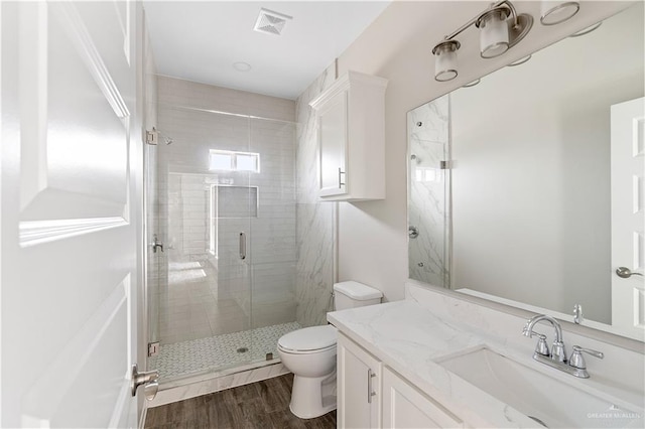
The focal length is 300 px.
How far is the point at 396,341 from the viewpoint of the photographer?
4.04 feet

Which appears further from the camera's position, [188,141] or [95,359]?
[188,141]

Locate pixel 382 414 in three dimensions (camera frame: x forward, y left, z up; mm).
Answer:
(1174, -238, -793)

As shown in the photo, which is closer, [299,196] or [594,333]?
[594,333]

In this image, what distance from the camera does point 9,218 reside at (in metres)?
0.22

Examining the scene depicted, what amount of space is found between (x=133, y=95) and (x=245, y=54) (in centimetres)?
209

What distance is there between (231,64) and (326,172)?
1440mm

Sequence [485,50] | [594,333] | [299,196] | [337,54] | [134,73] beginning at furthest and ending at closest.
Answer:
[299,196], [337,54], [485,50], [594,333], [134,73]

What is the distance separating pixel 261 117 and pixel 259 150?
0.54 meters

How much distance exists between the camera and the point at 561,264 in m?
1.10

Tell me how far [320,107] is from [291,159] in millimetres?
1026

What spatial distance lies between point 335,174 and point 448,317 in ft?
3.69

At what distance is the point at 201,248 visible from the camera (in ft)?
9.32

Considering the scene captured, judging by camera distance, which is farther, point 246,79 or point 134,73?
point 246,79

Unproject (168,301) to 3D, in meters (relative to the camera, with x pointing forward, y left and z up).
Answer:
(2.74, 1.42, -0.81)

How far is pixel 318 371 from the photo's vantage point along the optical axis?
193 cm

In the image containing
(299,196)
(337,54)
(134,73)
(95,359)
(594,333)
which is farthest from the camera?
(299,196)

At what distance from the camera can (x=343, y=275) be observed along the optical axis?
2566 mm

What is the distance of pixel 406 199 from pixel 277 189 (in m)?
1.64

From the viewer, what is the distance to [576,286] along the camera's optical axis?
106 centimetres

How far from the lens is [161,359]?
2.56 m

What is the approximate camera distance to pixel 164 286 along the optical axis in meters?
2.70

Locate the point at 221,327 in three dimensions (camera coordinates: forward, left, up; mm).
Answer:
(2961, 1013, -1134)
